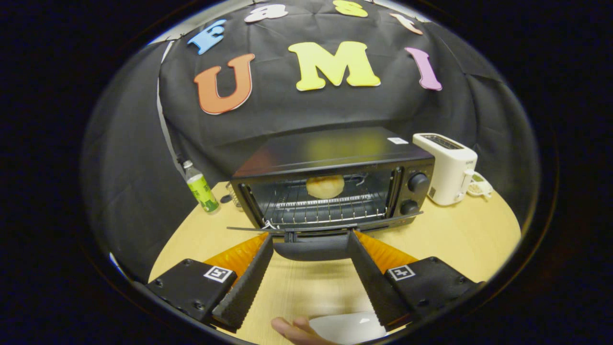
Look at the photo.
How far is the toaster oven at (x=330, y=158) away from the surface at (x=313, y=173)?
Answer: 41 mm.
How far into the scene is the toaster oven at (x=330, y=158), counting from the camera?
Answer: 225 mm.
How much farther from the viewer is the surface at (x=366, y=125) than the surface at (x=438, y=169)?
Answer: 268 mm.
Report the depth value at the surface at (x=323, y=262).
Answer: 243 mm.
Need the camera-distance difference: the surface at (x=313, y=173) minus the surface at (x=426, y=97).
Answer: -260 mm.
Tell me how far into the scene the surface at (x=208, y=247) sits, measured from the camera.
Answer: 288 mm.
